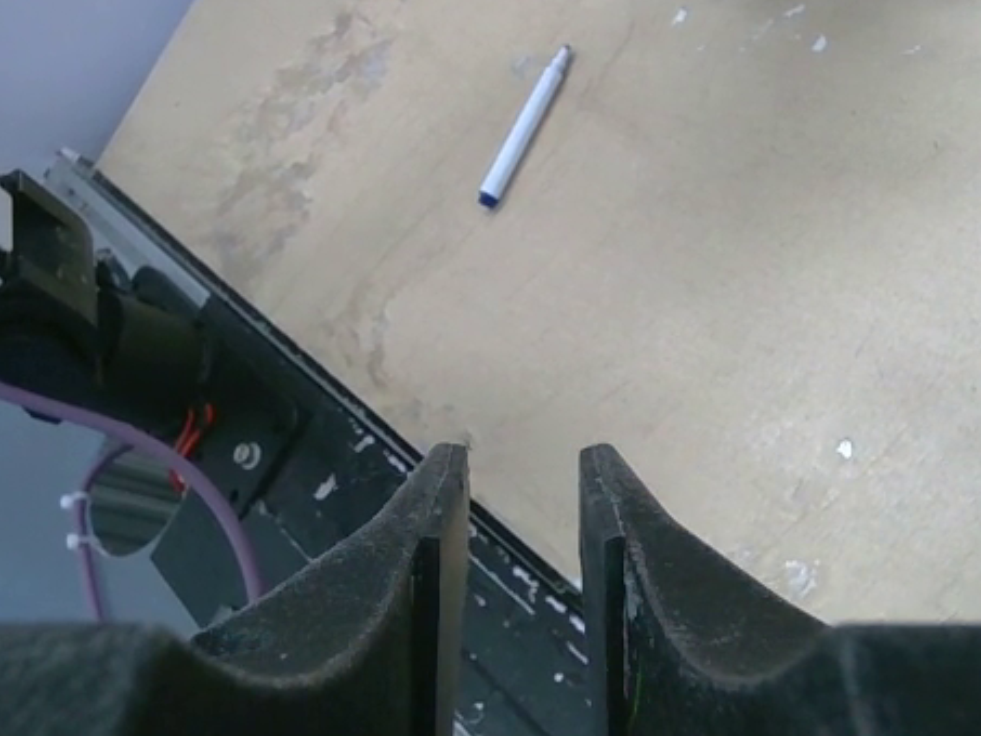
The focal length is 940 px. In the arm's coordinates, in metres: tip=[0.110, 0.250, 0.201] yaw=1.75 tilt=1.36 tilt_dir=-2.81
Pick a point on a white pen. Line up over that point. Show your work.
White pen: at (512, 152)
Going straight down, the gripper lands at: (865, 618)
Offset right in the image ~ -0.128 m
Offset up in the image ~ 0.221 m
Image right, in the arm's axes = (cos(yaw), sin(yaw)) = (cos(1.75), sin(1.75)) = (-0.178, 0.984)
Image up, in the arm's axes = (-sin(yaw), cos(yaw)) = (-0.984, -0.178)
Move = offset right * image right + offset up * image up = -0.128 * (-0.178, 0.984) + 0.221 * (-0.984, -0.178) = (-0.195, -0.165) m
Target = tip + move = (0.110, 0.250) + (-0.195, -0.165) = (-0.085, 0.085) m
Distance to move = sqrt((-0.195)**2 + (-0.165)**2) = 0.255 m
Lined up before moving (within 0.02 m)? 0.255 >= 0.02, so no
